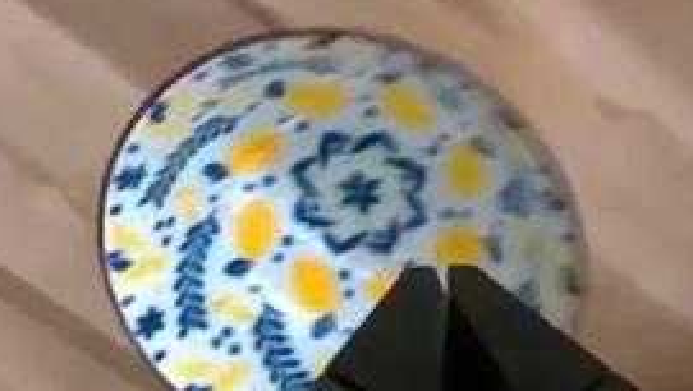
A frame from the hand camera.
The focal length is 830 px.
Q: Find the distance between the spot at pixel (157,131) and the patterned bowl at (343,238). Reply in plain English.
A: Just about 74 millimeters.
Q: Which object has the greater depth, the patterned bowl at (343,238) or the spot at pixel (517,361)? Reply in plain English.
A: The more distant is the patterned bowl at (343,238).
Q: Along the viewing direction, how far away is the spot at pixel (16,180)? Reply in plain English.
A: Roughly 278 millimeters.
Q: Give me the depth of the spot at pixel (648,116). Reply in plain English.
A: Close to 235 millimeters.
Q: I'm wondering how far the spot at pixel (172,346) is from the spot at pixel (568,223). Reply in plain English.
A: Estimated: 111 millimeters.
